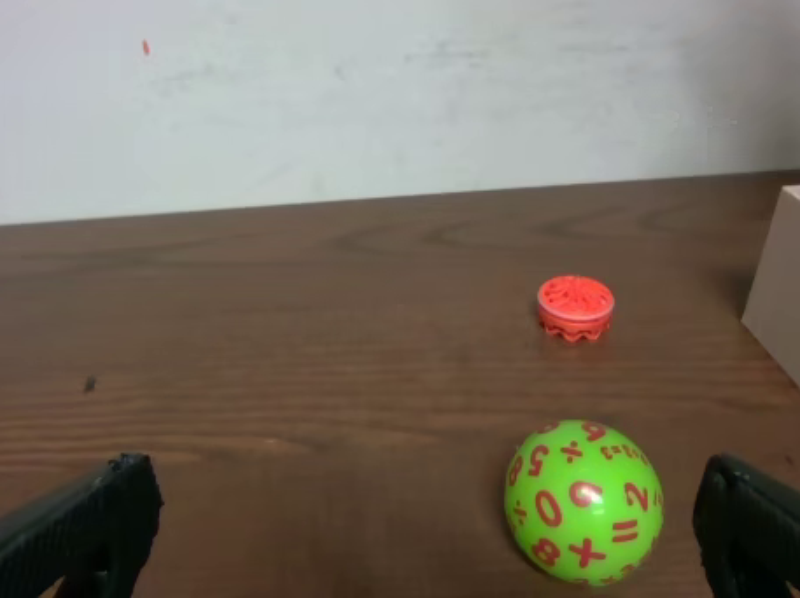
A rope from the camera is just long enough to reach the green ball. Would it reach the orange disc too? no
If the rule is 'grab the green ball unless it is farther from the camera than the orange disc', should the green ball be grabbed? yes
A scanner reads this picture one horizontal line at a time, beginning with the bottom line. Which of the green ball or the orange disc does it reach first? the green ball
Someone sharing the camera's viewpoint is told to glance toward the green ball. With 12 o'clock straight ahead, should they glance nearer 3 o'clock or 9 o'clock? 3 o'clock
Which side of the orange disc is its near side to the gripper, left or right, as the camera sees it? left
